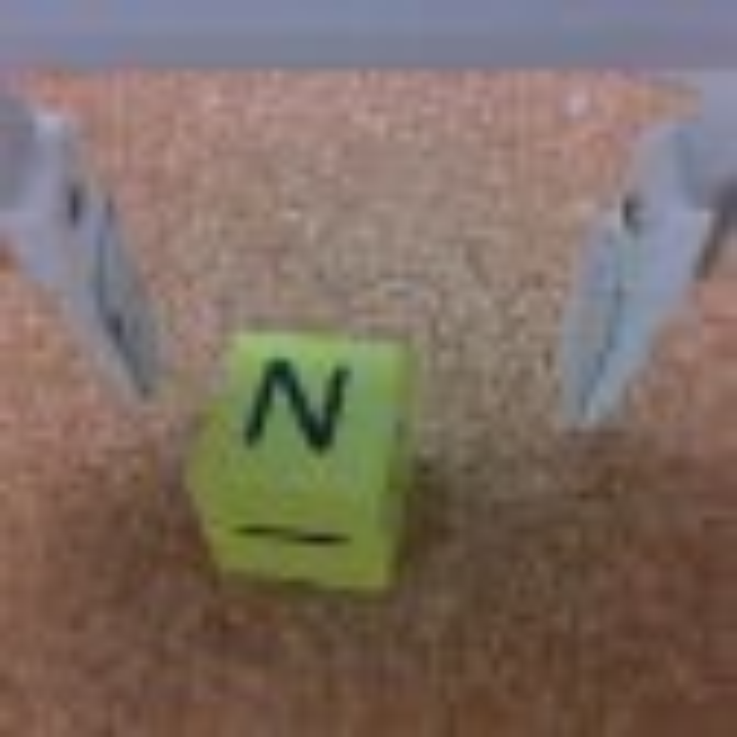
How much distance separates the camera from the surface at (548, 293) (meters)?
It's roughly 0.23 m from the lens.
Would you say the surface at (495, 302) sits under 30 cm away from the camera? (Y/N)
Y.
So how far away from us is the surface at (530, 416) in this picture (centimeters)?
It's roughly 21 cm from the lens.
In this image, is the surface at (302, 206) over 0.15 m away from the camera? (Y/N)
Y.
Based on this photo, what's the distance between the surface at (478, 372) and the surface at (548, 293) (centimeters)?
3 cm or so.
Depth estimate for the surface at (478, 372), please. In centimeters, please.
It's roughly 21 cm from the lens.
